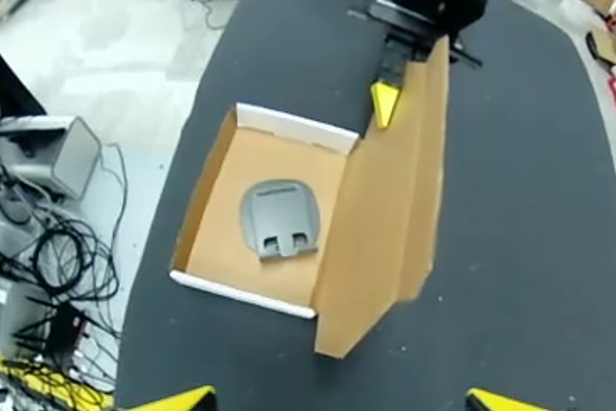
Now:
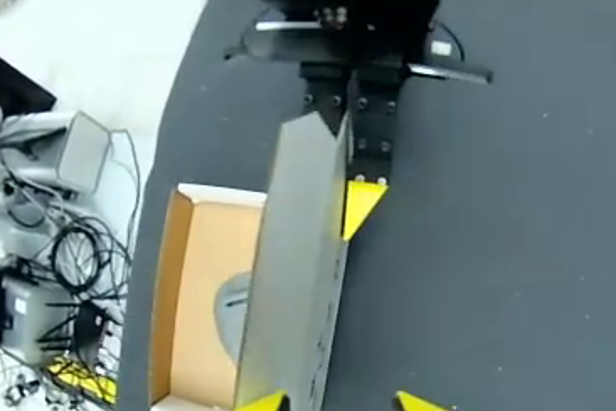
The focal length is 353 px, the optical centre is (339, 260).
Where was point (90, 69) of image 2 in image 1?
[82, 88]
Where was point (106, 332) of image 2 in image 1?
[83, 334]
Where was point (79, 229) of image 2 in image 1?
[64, 232]
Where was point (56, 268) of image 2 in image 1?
[37, 269]
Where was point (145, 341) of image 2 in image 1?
[170, 242]
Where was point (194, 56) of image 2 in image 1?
[226, 43]
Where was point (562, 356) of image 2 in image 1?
[523, 264]
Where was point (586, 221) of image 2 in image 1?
[525, 167]
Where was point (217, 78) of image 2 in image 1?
[246, 58]
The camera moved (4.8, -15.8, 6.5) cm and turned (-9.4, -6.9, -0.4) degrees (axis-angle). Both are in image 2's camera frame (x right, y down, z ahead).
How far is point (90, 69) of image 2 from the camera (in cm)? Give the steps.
Match in image 1: (82, 88)
Lens distortion: too large to triangulate
Estimated depth ≈ 108.7 cm
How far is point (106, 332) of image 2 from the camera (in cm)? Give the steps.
Match in image 1: (83, 334)
Lens distortion: too large to triangulate
Estimated depth ≈ 93.0 cm
